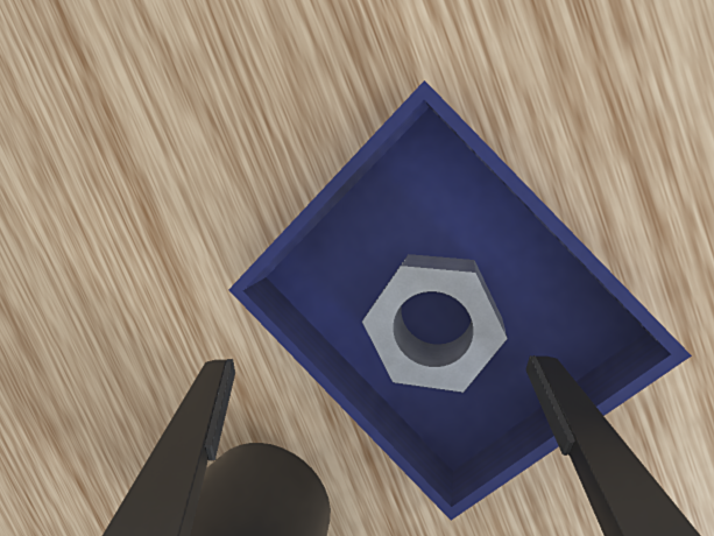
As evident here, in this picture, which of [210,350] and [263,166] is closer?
[263,166]

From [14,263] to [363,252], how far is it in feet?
0.506

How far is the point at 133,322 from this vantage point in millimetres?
203

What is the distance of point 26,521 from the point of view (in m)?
0.240

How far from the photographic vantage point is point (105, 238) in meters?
0.198

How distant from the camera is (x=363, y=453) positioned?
7.60 inches

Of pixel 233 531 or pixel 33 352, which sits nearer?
pixel 233 531

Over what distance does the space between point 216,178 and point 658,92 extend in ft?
0.484

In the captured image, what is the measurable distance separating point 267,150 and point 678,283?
14.3cm

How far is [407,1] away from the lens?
15.6 centimetres

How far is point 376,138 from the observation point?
0.144 metres

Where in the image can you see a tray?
(516, 268)

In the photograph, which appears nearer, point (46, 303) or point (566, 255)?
point (566, 255)

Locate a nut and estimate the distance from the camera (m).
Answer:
[436,358], 0.162 m

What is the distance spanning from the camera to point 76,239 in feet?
0.658

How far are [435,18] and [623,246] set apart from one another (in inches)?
3.70

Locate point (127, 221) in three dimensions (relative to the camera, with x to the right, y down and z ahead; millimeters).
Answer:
(-91, -18, 194)

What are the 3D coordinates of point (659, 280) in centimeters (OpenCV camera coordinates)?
(9.6, 0.4, 15.8)

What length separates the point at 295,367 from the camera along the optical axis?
19.2 cm
